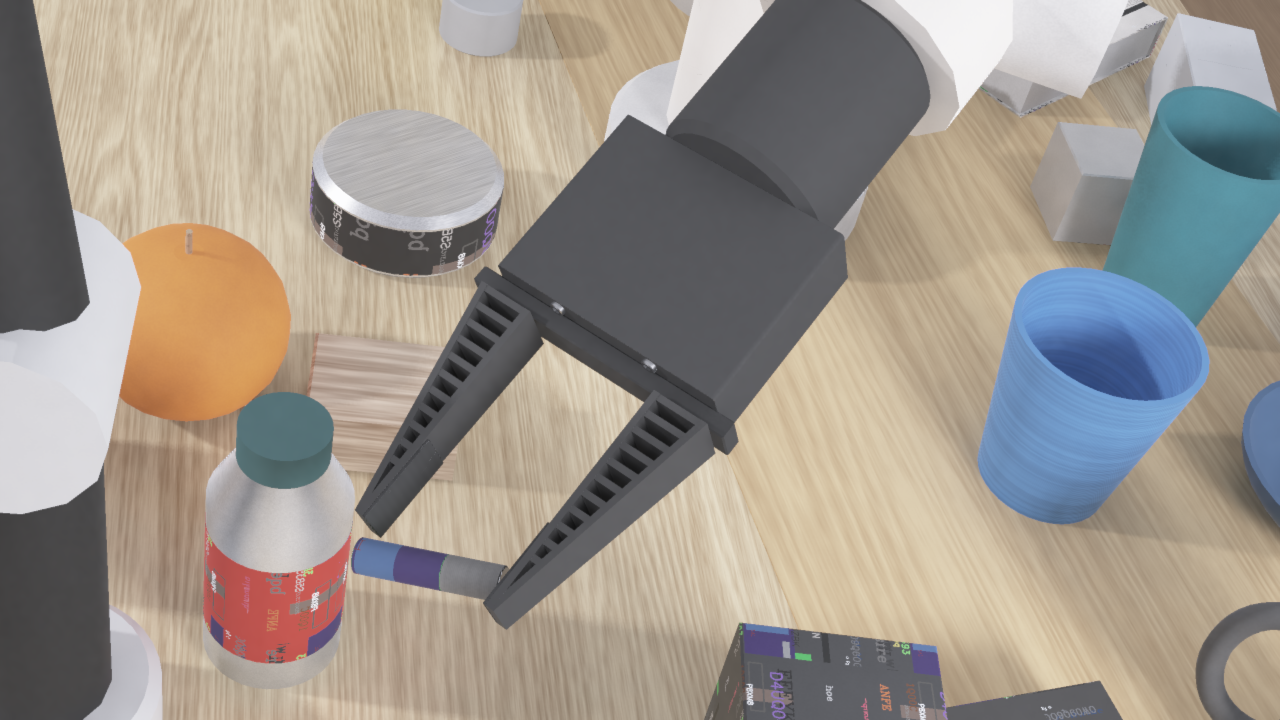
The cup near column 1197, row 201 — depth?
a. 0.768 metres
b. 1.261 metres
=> a
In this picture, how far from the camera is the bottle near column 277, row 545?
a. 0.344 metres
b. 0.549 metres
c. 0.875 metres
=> b
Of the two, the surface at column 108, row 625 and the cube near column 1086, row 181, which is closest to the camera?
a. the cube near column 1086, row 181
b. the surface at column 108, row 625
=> b
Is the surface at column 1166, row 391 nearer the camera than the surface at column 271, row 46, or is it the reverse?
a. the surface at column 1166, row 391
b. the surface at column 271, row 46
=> a
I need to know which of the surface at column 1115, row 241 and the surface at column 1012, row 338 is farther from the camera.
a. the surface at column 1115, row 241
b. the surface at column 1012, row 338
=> a
